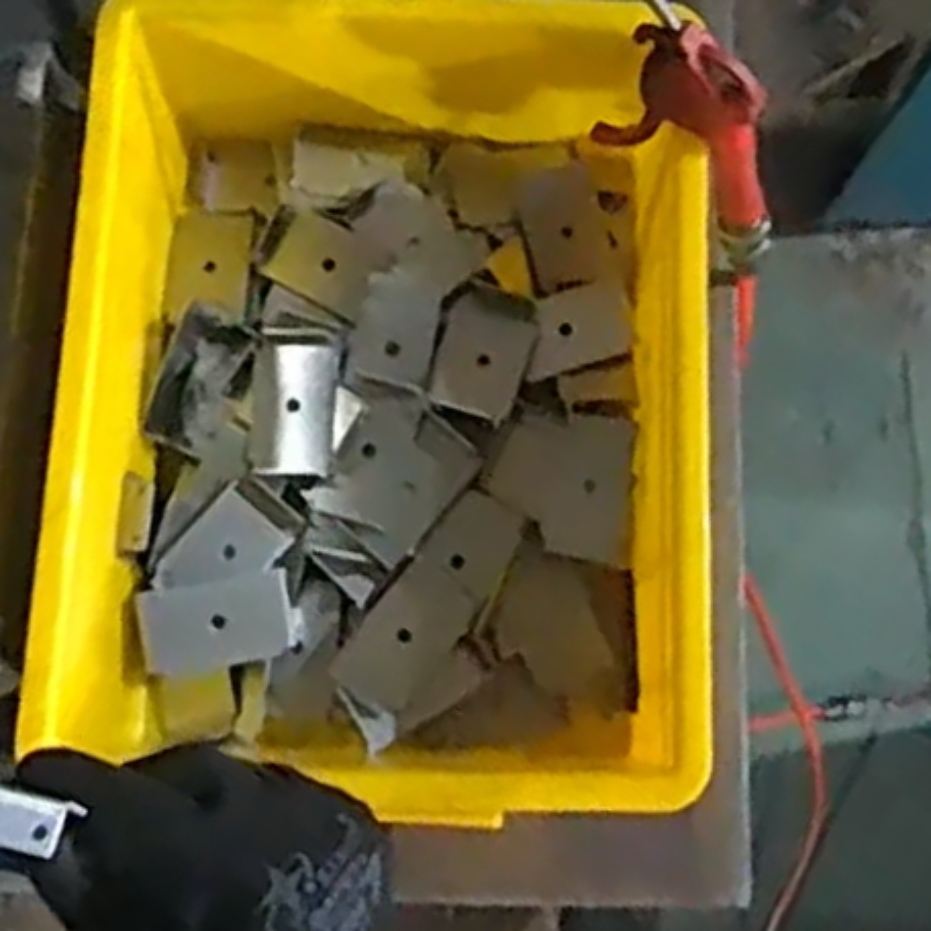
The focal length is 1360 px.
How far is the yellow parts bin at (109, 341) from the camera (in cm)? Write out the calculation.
Edge pixels: (380, 0), (386, 823)
Physical size ≈ 37.4 cm
Size in the image = √((386 - 380)² + (823 - 0)²) = 823 px
Distance from the camera = focal length · physical size / size in the image = 1360 · 37.4 / 823 = 61.8 cm
